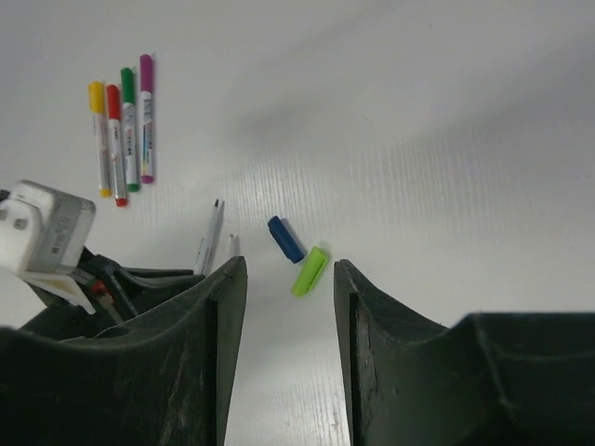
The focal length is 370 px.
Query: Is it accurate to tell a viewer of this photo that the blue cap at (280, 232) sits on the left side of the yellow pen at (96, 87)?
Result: no
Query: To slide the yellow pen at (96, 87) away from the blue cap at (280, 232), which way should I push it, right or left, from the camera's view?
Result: left
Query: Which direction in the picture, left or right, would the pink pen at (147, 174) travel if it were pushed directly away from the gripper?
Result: left
